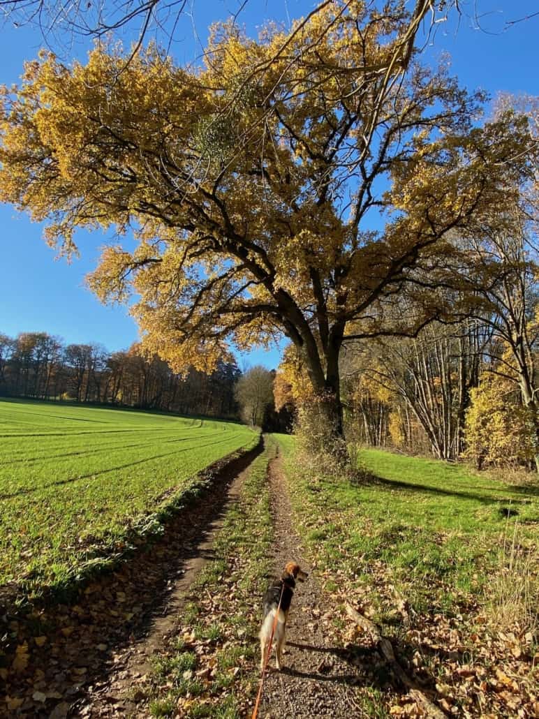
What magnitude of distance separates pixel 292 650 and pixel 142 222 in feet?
47.1

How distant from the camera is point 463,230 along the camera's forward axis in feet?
39.9

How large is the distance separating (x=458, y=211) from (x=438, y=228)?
34.1 inches

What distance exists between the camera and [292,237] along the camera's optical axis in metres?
11.3

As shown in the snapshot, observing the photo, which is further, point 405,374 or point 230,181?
point 405,374

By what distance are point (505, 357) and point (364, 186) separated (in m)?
14.8

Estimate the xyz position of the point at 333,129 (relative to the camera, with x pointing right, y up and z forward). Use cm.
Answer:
(233, 839, 1323)

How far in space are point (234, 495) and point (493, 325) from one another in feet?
34.6

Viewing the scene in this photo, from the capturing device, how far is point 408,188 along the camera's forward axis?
10.6m

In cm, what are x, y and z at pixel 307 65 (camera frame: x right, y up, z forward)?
(24, 185, 229)

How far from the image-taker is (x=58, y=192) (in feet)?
33.8

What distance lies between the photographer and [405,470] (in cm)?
1755

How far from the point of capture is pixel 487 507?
30.3ft

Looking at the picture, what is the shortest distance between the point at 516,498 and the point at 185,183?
1269 centimetres

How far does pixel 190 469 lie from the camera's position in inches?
576

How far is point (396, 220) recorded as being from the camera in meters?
12.2

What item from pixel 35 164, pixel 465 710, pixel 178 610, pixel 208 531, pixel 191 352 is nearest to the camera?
pixel 465 710

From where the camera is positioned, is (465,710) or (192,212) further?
(192,212)

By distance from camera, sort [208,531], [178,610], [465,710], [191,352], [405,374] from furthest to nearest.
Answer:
[405,374] → [191,352] → [208,531] → [178,610] → [465,710]

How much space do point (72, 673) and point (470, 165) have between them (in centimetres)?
1230

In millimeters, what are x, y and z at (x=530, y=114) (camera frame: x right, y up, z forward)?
(9213, 8646, 12828)

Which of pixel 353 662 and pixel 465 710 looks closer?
pixel 465 710

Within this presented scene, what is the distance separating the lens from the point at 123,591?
502 centimetres
